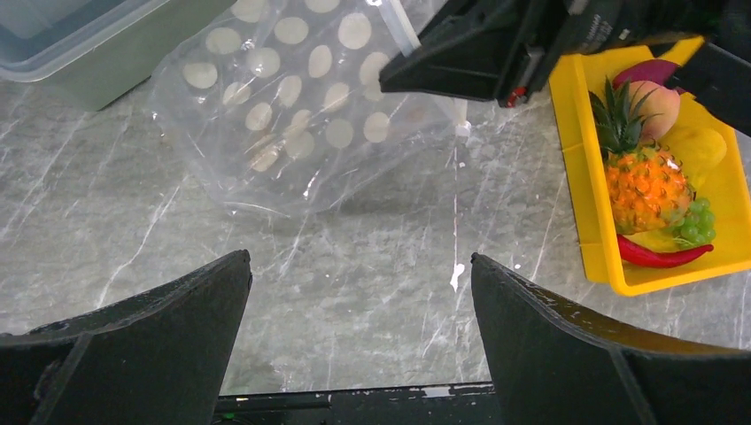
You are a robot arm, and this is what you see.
If you covered the right half of this photo with your hand, would most of the yellow tray at [580, 73] still be visible?
Answer: no
As the wrist camera sees it, which direction, left or right, brings the gripper toward contact with the pineapple?
Answer: right
The pineapple lands on which side, left or right, if the image is flipped side-to-side?
Answer: left
Looking at this photo directly, which side of the picture is the yellow tray at [580, 73] on, left or right?
Answer: right
